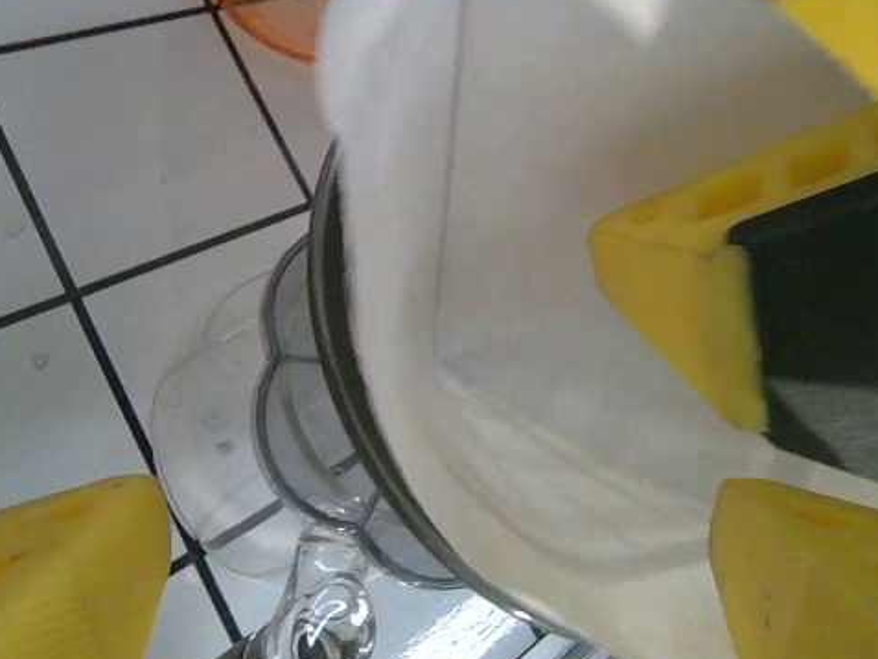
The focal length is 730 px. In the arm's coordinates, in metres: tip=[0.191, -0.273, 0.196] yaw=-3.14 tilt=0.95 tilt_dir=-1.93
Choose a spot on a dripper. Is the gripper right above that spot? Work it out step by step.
Dripper: at (326, 335)
Going straight down, the gripper lands at: (191, 539)
Gap right in the picture ~ -0.014 m (measured parallel to the ground, though from here the point appears right of the landing spot)
Gap up in the picture ~ 0.023 m
Picture right, in the arm's axes = (cos(yaw), sin(yaw)) = (cos(-3.14), sin(-3.14)) = (-1.000, -0.002)
Picture up, in the arm's axes = (-sin(yaw), cos(yaw)) = (0.002, -1.000)
Move = gap right * picture right + gap up * picture up = -0.014 * (-1.000, -0.002) + 0.023 * (0.002, -1.000) = (0.014, -0.023) m
Goal = tip + move = (0.191, -0.273) + (0.014, -0.023) = (0.205, -0.296) m
Length of the move = sqrt(0.014**2 + (-0.023)**2) = 0.027 m
Lined up (within 0.02 m)? 0.027 >= 0.02, so no
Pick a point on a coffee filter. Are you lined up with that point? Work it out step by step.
Coffee filter: at (543, 170)
Going straight down, the gripper lands at: (191, 539)
Gap right in the picture ~ 0.018 m
Gap up in the picture ~ 0.053 m
Picture right, in the arm's axes = (cos(yaw), sin(yaw)) = (cos(-3.14), sin(-3.14)) = (-1.000, -0.002)
Picture up, in the arm's axes = (-sin(yaw), cos(yaw)) = (0.002, -1.000)
Move = gap right * picture right + gap up * picture up = 0.018 * (-1.000, -0.002) + 0.053 * (0.002, -1.000) = (-0.018, -0.053) m
Goal = tip + move = (0.191, -0.273) + (-0.018, -0.053) = (0.173, -0.326) m
Length of the move = sqrt((-0.018)**2 + (-0.053)**2) = 0.056 m
Lined up (within 0.02 m)? 0.056 >= 0.02, so no
